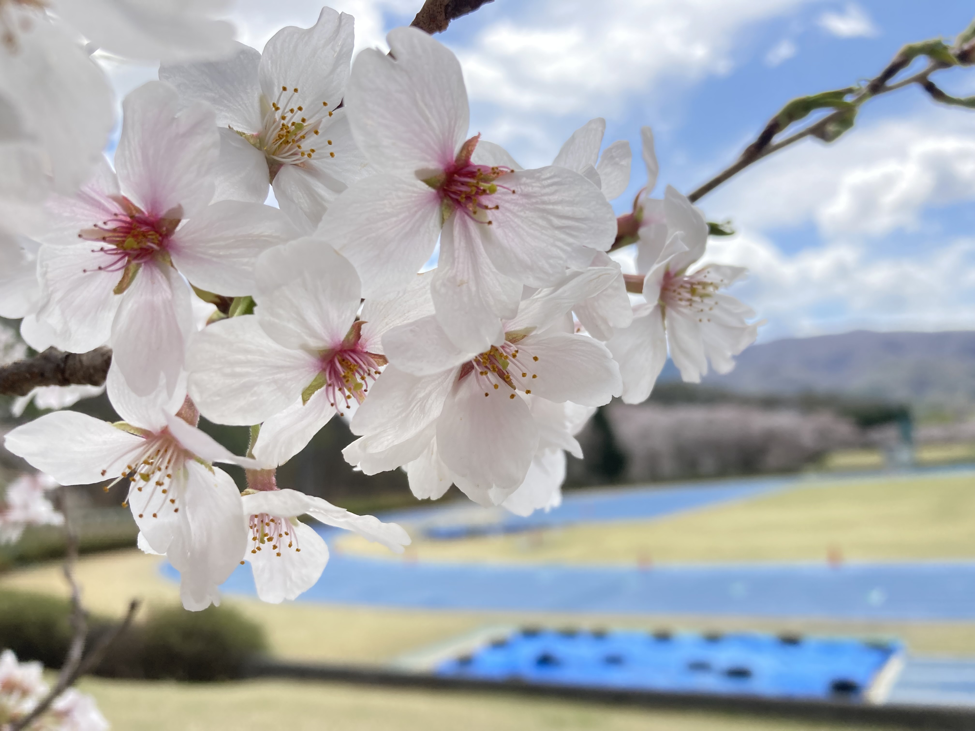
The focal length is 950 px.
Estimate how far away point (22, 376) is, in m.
0.145
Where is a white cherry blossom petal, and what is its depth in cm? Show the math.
Location: (408, 103)
Edges: (402, 29), (413, 173)
Apparent size = sqrt((413 - 402)^2 + (173 - 29)^2) = 144 px
Actual size: about 1.7 cm
Depth = focal length * actual size / apparent size = 950 * 1.7 / 144 = 11.2 cm
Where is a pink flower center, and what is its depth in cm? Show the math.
Location: (132, 235)
Edges: (79, 238), (179, 220)
Apparent size = sqrt((179 - 79)^2 + (238 - 220)^2) = 102 px
Actual size: about 1.2 cm
Depth = focal length * actual size / apparent size = 950 * 1.2 / 102 = 11.2 cm
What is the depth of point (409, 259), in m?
0.113
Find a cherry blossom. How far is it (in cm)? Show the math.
Location: (453, 198)
Edges: (354, 66), (529, 286)
Apparent size = sqrt((529 - 354)^2 + (286 - 66)^2) = 281 px
Actual size: about 3.3 cm
Depth = focal length * actual size / apparent size = 950 * 3.3 / 281 = 11.2 cm
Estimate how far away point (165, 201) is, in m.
0.111
